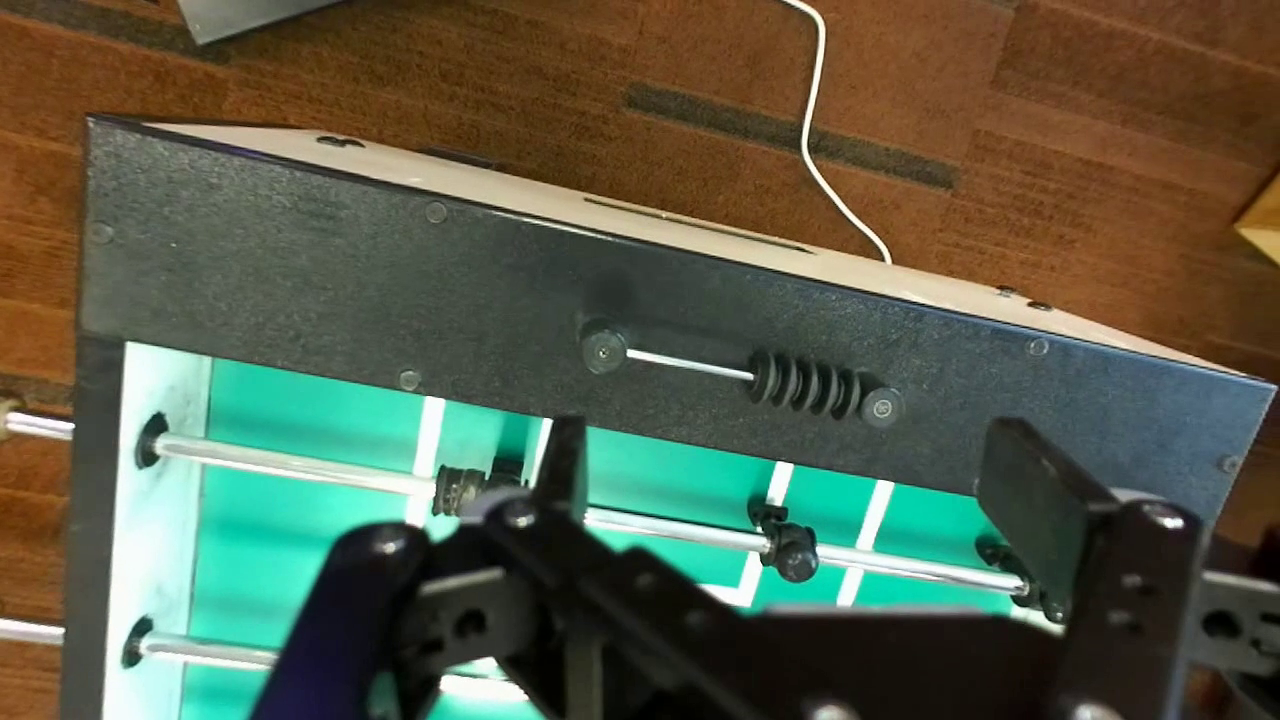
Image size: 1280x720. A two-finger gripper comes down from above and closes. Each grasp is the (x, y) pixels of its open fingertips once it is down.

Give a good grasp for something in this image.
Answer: [[751, 412], [774, 334]]

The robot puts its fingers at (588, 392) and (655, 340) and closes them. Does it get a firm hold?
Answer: No

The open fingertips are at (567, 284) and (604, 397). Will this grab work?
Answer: Yes

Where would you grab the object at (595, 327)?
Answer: [[573, 382], [625, 294]]

